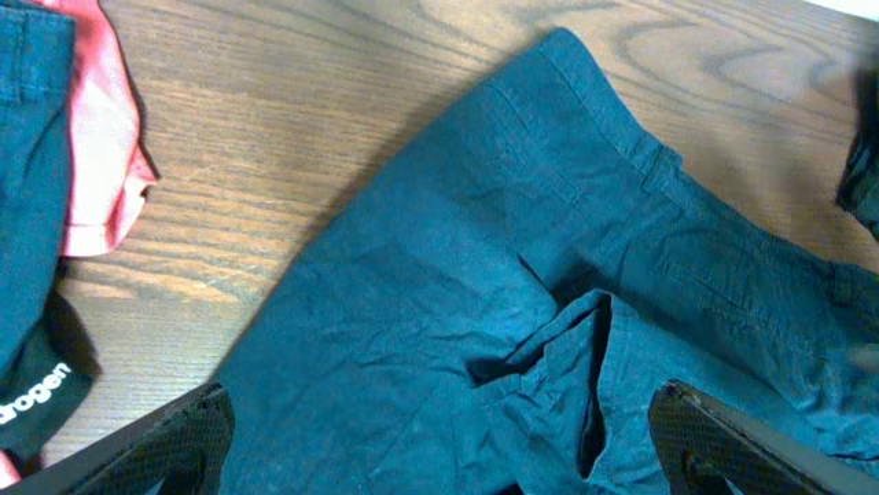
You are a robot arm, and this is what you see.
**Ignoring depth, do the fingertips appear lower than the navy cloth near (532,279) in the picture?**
Yes.

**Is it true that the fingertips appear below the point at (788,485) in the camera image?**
No.

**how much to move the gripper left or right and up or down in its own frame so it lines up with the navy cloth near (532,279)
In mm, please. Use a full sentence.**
The in-plane displacement from the gripper axis to the navy cloth near (532,279) amounts to 62 mm to the right and 84 mm down.

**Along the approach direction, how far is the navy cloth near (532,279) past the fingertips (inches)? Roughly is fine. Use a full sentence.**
In the gripper's forward direction, the gap from the tips to the navy cloth near (532,279) measures 8 in.

